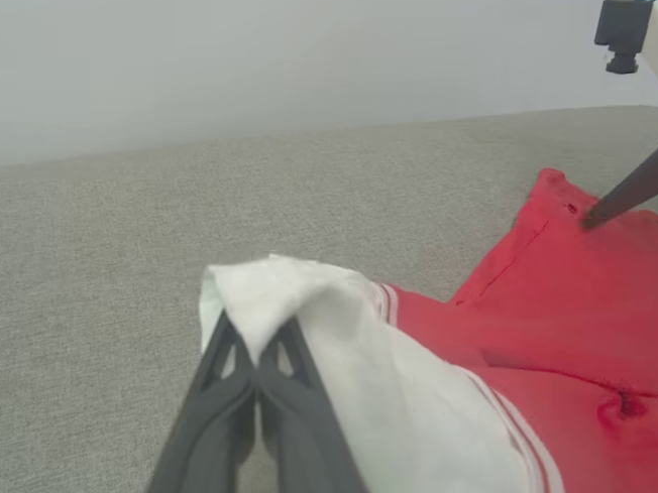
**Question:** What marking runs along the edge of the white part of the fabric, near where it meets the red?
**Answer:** thin red stripes

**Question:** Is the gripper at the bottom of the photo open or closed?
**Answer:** closed on the fabric

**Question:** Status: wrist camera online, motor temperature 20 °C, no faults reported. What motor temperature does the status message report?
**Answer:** 20 °C

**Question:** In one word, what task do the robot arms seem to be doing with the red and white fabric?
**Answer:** folding

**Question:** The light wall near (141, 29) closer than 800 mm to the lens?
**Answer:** Yep

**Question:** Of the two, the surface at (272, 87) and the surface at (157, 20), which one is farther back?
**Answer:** The surface at (272, 87)

